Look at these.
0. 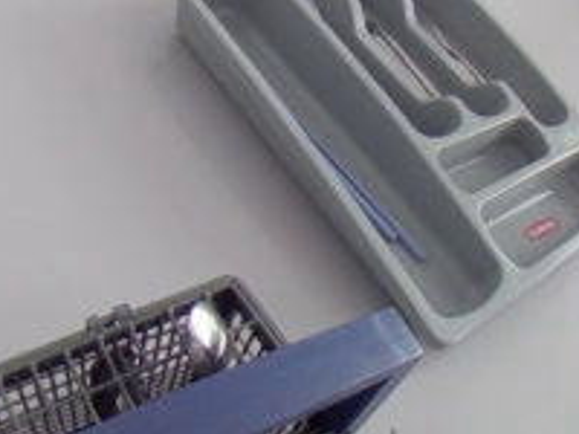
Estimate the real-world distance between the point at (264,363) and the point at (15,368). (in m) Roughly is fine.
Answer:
0.12 m
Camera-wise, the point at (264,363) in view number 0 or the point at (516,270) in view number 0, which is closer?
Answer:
The point at (264,363) in view number 0
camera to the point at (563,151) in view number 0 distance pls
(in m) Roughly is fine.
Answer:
0.52 m
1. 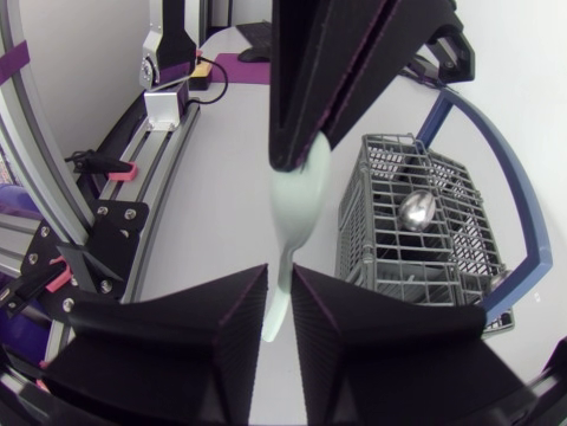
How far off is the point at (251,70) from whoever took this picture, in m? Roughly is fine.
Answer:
0.66 m
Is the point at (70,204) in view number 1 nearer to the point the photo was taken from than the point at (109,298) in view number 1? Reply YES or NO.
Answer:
YES
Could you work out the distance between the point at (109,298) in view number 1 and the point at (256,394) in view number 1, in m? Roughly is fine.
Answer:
0.17 m
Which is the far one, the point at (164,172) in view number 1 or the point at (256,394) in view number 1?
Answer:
The point at (164,172) in view number 1
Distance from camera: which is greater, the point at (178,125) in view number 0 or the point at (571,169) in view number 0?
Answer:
The point at (571,169) in view number 0
